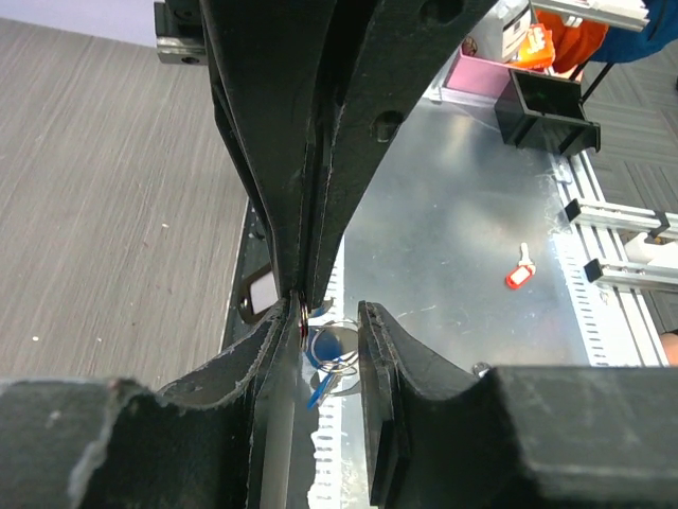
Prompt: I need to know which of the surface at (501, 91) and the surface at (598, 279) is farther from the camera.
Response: the surface at (501, 91)

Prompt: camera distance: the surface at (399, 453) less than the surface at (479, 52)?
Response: yep

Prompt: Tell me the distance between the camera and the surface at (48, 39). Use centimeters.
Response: about 66 cm

